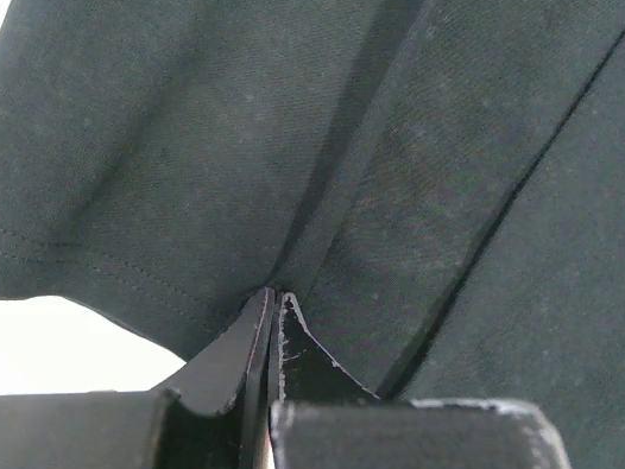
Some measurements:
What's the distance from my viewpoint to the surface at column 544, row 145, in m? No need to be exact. 0.14 metres
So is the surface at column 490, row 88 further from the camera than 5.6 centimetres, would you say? yes
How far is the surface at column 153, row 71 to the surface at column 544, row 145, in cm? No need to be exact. 12 centimetres
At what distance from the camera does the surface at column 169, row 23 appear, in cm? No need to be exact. 12 centimetres
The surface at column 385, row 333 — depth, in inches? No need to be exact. 6 inches
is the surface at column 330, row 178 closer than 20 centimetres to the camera yes
